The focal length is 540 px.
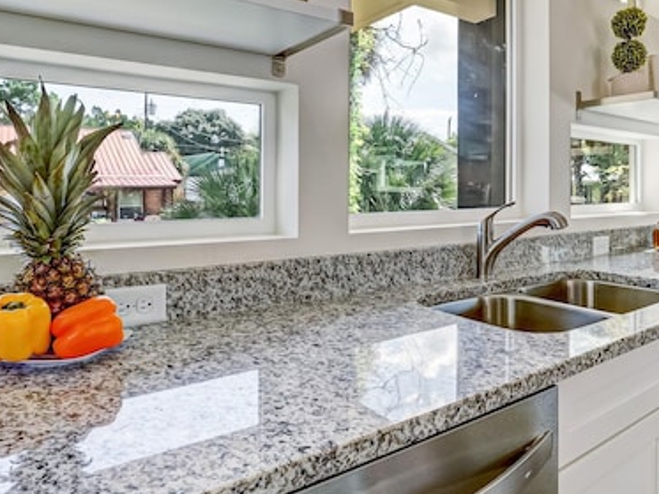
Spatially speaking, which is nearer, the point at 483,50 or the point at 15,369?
the point at 15,369

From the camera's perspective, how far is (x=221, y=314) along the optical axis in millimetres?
1257

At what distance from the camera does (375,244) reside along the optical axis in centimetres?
152

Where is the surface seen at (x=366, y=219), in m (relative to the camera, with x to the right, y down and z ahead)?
(0.12, -0.09, 1.63)

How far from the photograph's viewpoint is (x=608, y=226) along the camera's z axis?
2.18 m

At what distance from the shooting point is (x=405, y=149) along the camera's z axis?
1.73 metres

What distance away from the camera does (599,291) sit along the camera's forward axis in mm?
1725

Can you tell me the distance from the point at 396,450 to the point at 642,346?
69 centimetres

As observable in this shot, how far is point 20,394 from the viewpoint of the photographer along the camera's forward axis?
835 millimetres

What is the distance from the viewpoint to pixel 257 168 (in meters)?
1.43

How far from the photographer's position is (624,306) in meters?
1.67

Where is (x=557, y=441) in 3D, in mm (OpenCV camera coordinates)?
(402, 341, 923)

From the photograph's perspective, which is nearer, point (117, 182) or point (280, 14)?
point (280, 14)

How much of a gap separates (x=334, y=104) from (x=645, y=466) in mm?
1130

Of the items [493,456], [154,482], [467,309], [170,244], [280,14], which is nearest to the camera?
[154,482]

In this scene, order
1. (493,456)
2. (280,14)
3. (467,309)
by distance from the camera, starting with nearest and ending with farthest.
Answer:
(493,456) → (280,14) → (467,309)

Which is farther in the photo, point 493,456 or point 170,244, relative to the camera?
point 170,244

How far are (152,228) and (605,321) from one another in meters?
1.04

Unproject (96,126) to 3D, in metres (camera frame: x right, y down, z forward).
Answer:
(-0.50, -0.27, 1.23)

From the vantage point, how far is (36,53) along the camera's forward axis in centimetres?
110

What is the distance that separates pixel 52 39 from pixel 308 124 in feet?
1.85

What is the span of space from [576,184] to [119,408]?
2081 millimetres

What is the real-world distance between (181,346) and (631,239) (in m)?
2.04
